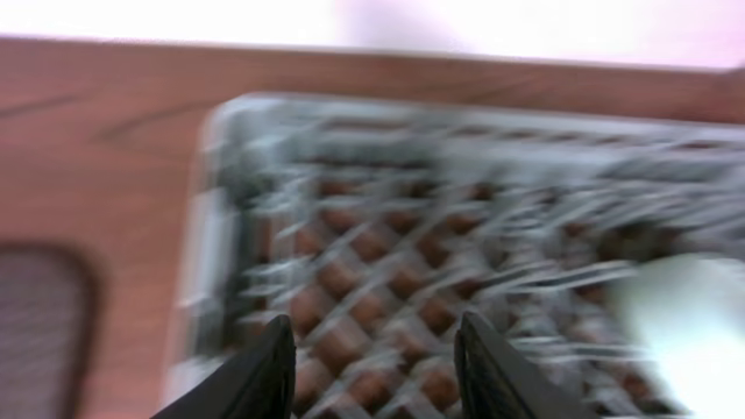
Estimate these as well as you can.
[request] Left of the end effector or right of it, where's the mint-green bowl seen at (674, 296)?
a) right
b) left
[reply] a)
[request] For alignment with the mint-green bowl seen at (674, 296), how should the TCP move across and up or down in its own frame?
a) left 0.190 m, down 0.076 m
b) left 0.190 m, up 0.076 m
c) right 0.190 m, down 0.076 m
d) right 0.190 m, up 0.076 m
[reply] c)
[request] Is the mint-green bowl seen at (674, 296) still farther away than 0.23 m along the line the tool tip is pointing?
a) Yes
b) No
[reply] b)
